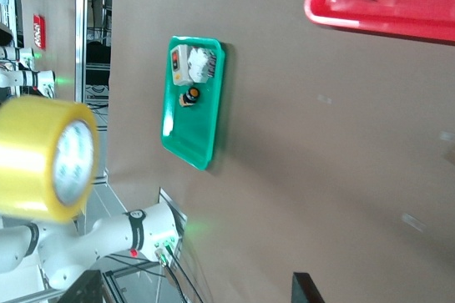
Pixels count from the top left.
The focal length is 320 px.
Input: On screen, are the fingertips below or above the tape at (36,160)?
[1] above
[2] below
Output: 2
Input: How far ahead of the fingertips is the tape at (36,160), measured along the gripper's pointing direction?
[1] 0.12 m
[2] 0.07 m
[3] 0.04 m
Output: 2
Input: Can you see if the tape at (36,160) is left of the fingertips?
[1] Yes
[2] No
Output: 1
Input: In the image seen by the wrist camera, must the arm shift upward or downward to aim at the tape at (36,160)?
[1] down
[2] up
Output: 2
